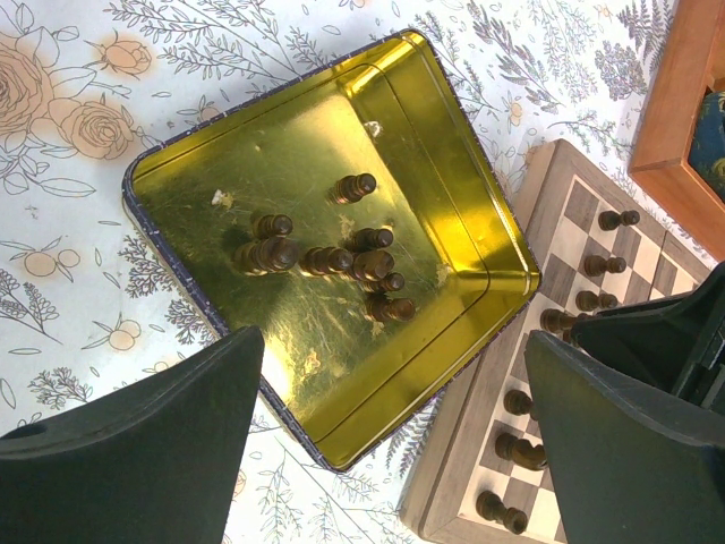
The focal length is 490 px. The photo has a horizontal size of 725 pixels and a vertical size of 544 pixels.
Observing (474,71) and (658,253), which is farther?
(658,253)

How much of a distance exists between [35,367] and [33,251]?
2.03 inches

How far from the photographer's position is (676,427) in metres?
0.07

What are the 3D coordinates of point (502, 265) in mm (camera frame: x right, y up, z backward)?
(90, 4, -305)

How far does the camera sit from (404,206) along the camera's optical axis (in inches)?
12.03

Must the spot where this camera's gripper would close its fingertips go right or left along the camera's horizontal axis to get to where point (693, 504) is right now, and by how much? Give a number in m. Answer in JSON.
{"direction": "right", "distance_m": 0.034}

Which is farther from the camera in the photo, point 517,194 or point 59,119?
point 517,194

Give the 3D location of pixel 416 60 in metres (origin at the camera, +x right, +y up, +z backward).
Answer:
(0.030, 0.115, -0.263)

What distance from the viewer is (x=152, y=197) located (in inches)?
9.58

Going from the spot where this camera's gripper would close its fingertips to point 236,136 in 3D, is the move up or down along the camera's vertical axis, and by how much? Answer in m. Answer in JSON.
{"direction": "up", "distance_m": 0.091}

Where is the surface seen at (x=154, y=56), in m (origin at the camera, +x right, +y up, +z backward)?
(-0.102, 0.107, -0.249)

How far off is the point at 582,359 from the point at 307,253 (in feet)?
0.61

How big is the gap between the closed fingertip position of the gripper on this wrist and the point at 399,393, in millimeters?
132

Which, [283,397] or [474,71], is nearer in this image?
[283,397]

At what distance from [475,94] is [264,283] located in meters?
0.20

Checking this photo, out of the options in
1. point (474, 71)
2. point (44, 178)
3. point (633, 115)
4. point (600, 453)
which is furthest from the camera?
point (633, 115)

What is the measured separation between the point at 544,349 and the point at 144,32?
0.24m

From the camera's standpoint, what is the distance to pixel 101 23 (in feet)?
0.79

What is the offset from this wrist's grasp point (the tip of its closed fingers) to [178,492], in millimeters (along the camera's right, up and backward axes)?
(-46, -22, 53)

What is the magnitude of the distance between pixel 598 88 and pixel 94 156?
1.242ft

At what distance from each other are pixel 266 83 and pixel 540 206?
196 mm

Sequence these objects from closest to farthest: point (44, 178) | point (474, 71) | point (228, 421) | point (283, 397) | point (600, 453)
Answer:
point (600, 453), point (228, 421), point (44, 178), point (283, 397), point (474, 71)

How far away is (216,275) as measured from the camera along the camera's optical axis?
0.839 ft

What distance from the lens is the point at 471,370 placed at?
0.31 m

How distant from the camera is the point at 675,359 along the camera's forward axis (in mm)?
233

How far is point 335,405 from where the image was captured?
282 millimetres

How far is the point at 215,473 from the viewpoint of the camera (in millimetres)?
114
